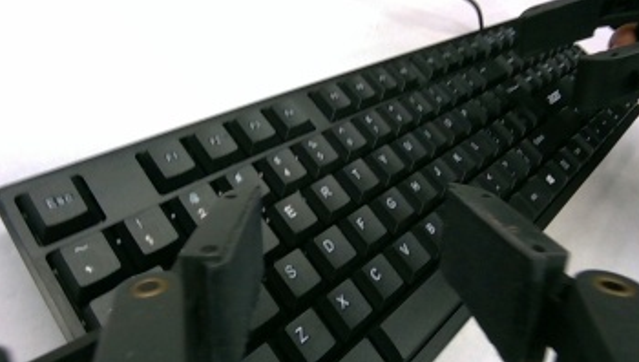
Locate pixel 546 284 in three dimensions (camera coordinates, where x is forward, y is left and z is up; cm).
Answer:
(6.8, -4.0, -1.8)

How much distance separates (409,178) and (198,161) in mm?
94

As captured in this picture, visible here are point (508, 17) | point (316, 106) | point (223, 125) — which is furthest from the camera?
point (508, 17)

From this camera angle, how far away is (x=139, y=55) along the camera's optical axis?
19.7cm

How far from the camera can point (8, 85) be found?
0.163m

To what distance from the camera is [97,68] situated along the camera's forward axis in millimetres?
183

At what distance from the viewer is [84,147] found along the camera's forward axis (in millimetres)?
159

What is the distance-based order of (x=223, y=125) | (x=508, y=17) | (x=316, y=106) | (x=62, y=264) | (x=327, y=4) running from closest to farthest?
(x=62, y=264) < (x=223, y=125) < (x=316, y=106) < (x=327, y=4) < (x=508, y=17)

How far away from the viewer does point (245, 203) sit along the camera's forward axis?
0.094 m

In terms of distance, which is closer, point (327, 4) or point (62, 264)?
point (62, 264)

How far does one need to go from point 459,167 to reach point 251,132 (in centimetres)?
10.7

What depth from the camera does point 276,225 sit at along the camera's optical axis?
148 millimetres

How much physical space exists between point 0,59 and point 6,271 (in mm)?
98

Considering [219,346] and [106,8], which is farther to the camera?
[106,8]

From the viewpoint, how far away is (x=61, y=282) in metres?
0.115

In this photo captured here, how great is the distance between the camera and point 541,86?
0.288 metres

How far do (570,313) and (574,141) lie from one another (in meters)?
0.238

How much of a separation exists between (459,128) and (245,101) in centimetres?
11.6

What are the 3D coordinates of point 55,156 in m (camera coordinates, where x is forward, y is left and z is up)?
(0.153, 0.102, 0.010)

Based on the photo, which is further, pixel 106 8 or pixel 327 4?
pixel 327 4

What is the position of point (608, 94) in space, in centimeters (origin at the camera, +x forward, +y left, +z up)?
(16.9, -12.4, 3.7)

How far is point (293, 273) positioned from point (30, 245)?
0.264 ft

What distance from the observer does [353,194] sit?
0.556 ft
